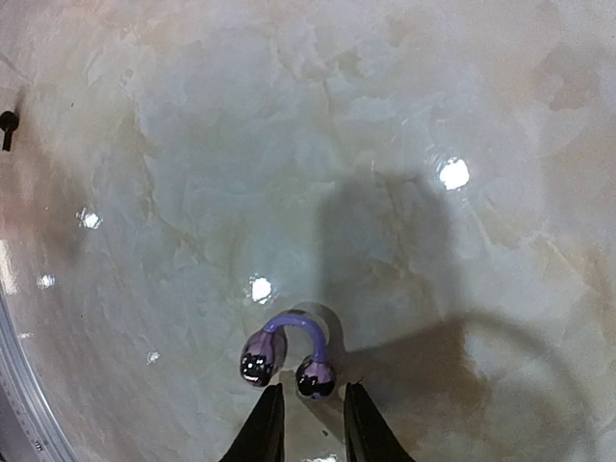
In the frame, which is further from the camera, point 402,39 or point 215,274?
point 215,274

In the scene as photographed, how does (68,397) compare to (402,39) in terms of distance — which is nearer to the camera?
(402,39)

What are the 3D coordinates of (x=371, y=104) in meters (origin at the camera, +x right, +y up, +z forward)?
(0.018, 0.036, 0.089)

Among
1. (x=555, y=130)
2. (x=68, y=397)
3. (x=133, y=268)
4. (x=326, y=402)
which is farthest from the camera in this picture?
(x=68, y=397)

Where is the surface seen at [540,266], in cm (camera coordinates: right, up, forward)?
(6.4, -1.0, 7.6)

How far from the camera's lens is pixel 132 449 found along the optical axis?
137 millimetres

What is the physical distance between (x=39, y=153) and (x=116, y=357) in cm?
13.3

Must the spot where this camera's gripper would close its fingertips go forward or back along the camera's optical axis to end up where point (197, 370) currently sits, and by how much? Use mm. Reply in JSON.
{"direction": "forward", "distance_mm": 22}

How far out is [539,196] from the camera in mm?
75

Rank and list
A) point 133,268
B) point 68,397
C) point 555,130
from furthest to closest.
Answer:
point 68,397, point 133,268, point 555,130

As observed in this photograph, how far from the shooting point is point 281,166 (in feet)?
0.326

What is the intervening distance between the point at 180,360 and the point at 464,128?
129mm

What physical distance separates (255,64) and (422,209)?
0.235 ft

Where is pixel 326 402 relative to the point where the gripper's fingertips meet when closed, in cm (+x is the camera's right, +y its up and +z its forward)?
(0.5, -0.5, 0.5)

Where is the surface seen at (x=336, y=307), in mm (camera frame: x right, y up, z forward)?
(8, -23, 96)

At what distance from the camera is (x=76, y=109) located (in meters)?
0.137

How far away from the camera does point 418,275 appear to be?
3.45 inches

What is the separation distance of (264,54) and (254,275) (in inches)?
2.92

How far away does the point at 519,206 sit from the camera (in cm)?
7.7

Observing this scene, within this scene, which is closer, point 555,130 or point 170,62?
point 555,130

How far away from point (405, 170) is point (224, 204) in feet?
0.192

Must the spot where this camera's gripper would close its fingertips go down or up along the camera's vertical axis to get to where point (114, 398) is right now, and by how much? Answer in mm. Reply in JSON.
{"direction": "down", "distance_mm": 37}

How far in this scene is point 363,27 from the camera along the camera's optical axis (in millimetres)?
88

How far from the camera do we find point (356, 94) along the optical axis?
3.56 inches

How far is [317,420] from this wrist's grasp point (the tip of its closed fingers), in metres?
0.014

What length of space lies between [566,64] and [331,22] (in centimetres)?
7.5

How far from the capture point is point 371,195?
9.1 cm
